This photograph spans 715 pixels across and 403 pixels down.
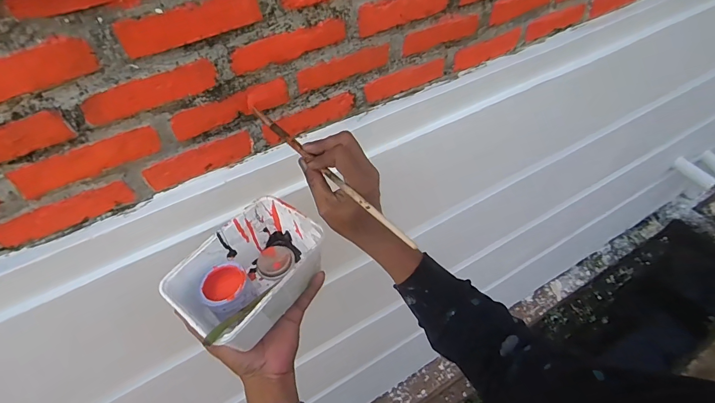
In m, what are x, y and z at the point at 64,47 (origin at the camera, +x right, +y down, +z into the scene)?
(-0.297, -0.156, 0.393)

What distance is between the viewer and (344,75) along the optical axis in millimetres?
590

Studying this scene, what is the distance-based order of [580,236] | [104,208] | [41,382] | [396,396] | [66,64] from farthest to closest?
[580,236] → [396,396] → [41,382] → [104,208] → [66,64]

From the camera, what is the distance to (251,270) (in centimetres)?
52.1

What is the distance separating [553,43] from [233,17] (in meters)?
0.644

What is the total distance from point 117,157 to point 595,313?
6.749 ft

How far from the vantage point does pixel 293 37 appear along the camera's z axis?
1.686 feet

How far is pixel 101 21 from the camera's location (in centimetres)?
39.8

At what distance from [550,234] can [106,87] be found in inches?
70.82

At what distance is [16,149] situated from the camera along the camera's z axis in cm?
42.5

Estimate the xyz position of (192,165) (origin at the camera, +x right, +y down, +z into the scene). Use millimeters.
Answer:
(-233, -50, 549)

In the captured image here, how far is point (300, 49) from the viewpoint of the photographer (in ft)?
1.740

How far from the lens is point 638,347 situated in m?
1.930

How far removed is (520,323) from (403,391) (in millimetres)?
1291

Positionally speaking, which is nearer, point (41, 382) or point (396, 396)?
point (41, 382)

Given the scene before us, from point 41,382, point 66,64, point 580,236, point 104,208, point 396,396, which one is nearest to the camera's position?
point 66,64

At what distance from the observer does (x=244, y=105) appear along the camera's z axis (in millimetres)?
528

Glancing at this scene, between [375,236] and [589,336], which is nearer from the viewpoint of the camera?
[375,236]

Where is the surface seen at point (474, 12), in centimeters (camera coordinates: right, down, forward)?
(19.2, -31.1, 63.8)

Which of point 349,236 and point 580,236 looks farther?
point 580,236

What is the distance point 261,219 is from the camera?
0.518 metres

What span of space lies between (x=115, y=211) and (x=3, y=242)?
4.89 inches

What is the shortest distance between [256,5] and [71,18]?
18.6 centimetres
